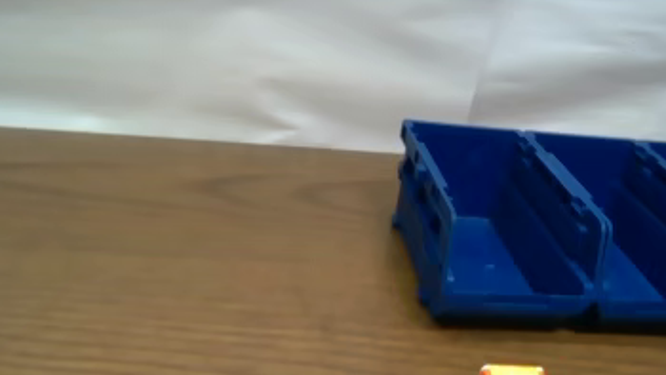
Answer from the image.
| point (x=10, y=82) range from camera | 594 mm |
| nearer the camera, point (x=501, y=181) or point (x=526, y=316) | point (x=526, y=316) |
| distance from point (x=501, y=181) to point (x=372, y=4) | 208 mm |
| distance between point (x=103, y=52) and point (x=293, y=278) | 312 mm |
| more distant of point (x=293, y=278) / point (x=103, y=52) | point (x=103, y=52) |
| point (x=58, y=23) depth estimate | 577 mm |
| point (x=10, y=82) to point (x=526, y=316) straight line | 512 mm |
